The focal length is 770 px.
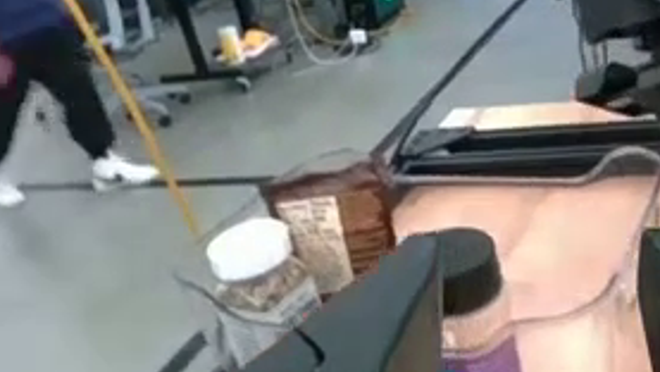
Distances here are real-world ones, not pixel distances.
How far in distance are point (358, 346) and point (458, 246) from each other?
29.3 cm

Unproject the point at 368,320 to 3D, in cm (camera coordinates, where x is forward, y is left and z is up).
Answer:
(7.9, -0.4, -1.3)

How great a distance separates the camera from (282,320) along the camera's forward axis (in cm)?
43.8

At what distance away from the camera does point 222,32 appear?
4439 mm

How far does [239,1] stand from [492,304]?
14.034 ft

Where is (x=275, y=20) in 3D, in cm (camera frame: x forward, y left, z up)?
(459.7, 31.2, 97.8)

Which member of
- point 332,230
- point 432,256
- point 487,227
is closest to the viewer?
point 432,256

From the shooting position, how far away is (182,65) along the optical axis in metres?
4.570

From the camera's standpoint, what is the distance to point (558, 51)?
136.31 inches

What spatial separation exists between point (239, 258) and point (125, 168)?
3.231 metres

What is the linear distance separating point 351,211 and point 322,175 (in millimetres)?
30

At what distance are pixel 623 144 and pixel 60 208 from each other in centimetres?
309.0

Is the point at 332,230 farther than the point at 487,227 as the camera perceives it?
No

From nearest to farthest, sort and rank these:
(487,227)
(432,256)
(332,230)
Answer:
(432,256) < (332,230) < (487,227)

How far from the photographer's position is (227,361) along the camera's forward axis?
1.531 feet

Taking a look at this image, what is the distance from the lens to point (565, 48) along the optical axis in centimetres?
347.9

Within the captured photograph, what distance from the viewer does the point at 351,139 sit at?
318.9 centimetres

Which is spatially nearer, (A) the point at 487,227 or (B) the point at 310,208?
(B) the point at 310,208

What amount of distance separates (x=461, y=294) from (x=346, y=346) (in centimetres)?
28.1

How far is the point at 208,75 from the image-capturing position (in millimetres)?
4381

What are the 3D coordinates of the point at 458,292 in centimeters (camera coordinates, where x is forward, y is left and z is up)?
(34.7, -5.8, -4.7)

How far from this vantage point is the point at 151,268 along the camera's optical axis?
8.880ft

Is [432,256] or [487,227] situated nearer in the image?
[432,256]
